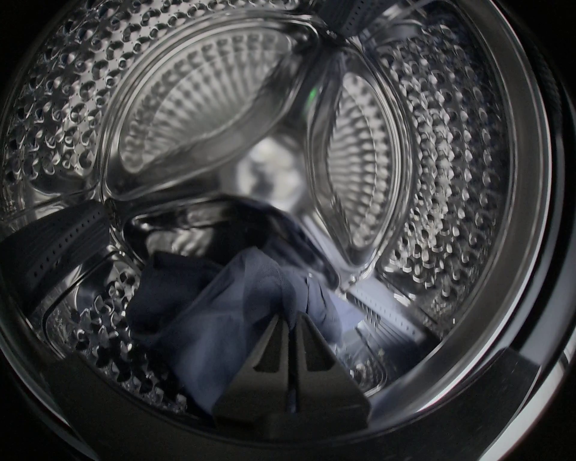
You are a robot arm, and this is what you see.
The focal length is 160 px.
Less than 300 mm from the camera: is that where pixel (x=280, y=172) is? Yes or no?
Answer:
Yes.
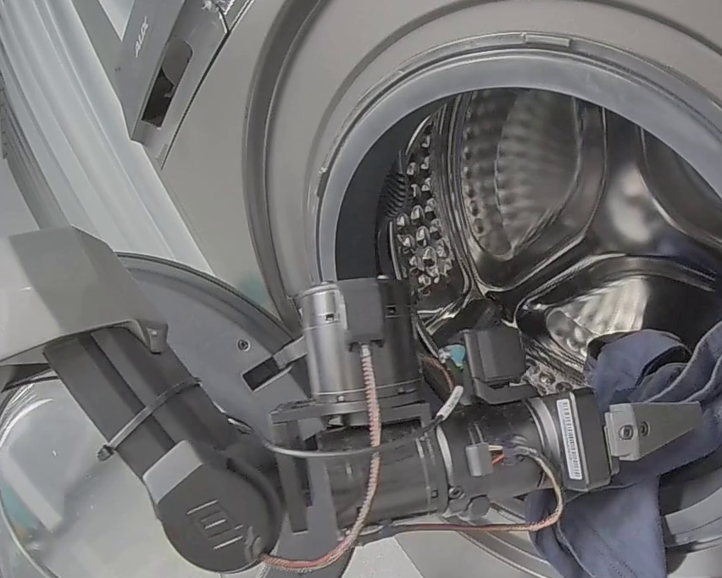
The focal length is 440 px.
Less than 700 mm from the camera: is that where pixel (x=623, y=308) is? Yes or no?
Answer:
Yes.
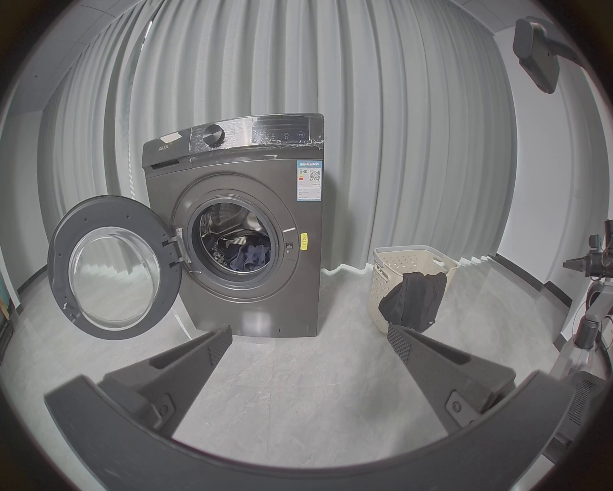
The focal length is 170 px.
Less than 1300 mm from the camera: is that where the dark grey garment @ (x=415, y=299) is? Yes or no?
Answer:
Yes.
